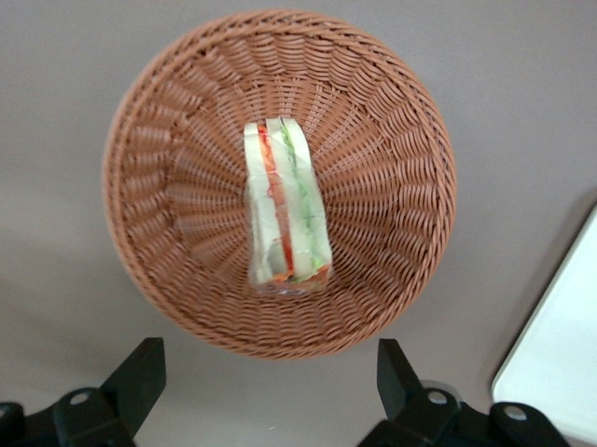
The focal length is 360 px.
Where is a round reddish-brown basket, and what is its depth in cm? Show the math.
Pixel: (392, 141)
Opposite edges: (106, 203), (453, 165)
Apparent size = √((453 − 106)² + (203 − 165)²) = 349 px
Actual size ≈ 28.9 cm
Distance = focal length × actual size / apparent size = 360 × 28.9 / 349 = 29.8 cm
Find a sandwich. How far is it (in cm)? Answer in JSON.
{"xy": [284, 219], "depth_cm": 24.9}
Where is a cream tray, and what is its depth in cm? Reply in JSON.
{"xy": [560, 364], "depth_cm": 38.4}
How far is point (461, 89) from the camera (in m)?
0.32
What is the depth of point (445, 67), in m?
0.31
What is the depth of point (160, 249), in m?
0.34
